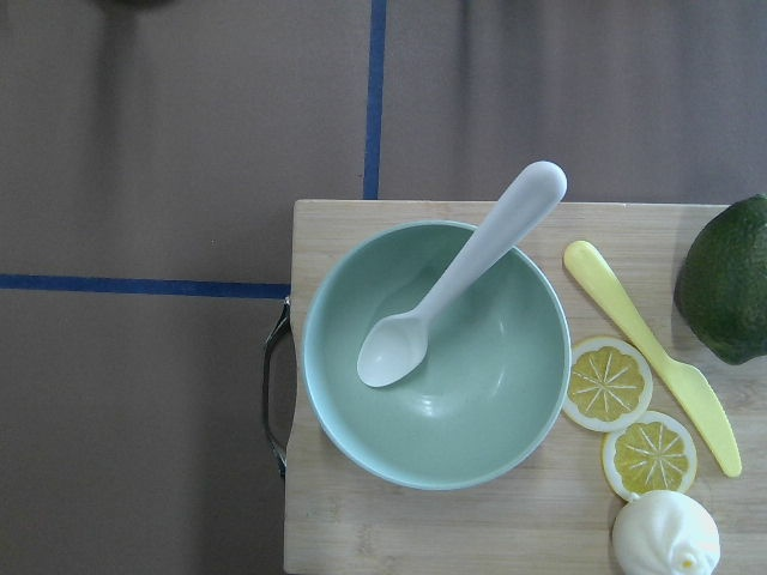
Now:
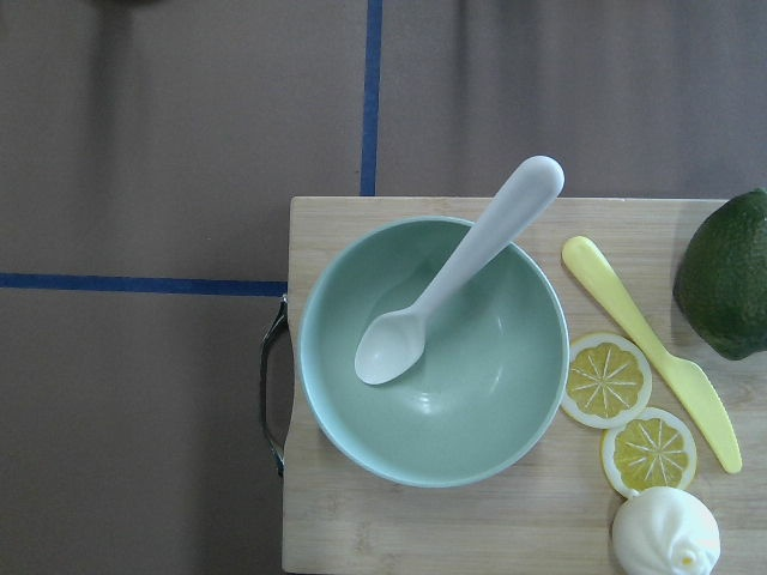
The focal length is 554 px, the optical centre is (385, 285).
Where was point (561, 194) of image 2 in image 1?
[563, 199]
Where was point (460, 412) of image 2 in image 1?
[462, 415]
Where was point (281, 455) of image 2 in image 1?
[283, 457]
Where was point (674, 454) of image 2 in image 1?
[674, 458]
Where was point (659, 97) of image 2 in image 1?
[661, 103]
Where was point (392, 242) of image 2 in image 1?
[395, 246]
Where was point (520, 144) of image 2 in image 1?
[522, 149]
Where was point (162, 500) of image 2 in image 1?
[164, 501]
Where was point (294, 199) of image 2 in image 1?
[297, 202]
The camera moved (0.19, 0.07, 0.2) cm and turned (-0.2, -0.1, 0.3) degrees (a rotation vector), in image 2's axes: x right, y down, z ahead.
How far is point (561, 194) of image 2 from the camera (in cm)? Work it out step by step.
Same point in image 1: (563, 199)
Lens distortion: small
With the camera's turn undone = (563, 199) rotated by (0.2, 0.1, -0.3) degrees = (564, 196)
Parallax in x = 564 - 561 = 3 px, too small to triangulate
Estimated depth ≈ 36.4 cm
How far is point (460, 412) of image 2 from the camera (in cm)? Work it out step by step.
Same point in image 1: (462, 415)
Lens distortion: small
With the camera's turn undone = (462, 415) rotated by (0.2, 0.1, -0.3) degrees = (464, 413)
Parallax in x = 464 - 460 = 4 px, too small to triangulate
Estimated depth ≈ 32.0 cm
